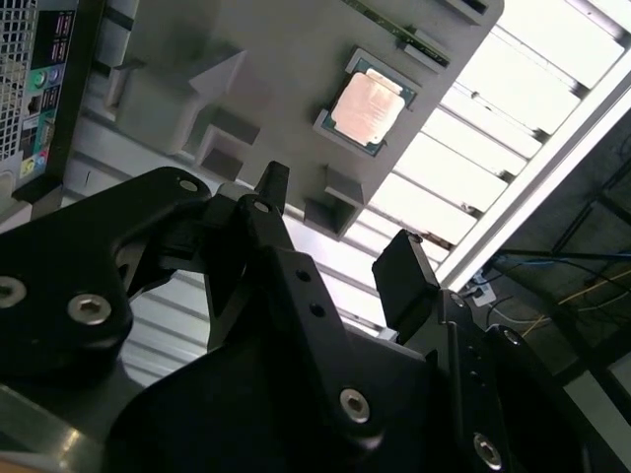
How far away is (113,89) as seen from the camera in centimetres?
25.7

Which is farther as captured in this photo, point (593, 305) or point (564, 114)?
point (593, 305)

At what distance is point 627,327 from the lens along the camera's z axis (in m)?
1.423

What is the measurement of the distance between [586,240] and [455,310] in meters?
1.431

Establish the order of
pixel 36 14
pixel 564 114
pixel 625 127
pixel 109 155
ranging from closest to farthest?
pixel 36 14, pixel 564 114, pixel 109 155, pixel 625 127

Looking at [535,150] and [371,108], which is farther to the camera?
[535,150]

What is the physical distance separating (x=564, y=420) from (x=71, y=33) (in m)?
0.335

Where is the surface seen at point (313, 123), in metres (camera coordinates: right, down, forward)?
(-0.001, -0.086, 0.301)

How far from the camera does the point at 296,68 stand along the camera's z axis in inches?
11.07

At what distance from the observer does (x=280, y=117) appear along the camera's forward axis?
299mm

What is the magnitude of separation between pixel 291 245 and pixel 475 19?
22.3 cm

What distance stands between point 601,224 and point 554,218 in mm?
148

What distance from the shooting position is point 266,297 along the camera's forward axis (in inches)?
3.39

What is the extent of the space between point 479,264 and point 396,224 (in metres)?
0.093

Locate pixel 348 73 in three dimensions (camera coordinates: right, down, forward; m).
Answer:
(0.025, -0.115, 0.278)

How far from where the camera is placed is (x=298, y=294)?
80 millimetres

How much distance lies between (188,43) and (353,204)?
0.165 metres

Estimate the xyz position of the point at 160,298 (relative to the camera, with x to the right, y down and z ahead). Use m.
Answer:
(-0.160, 0.066, 0.403)

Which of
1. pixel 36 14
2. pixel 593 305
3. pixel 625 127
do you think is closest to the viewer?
pixel 36 14

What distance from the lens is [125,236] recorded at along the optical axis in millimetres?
79

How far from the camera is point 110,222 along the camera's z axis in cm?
8.0

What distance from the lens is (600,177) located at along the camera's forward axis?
1.173m

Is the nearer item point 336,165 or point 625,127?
point 336,165
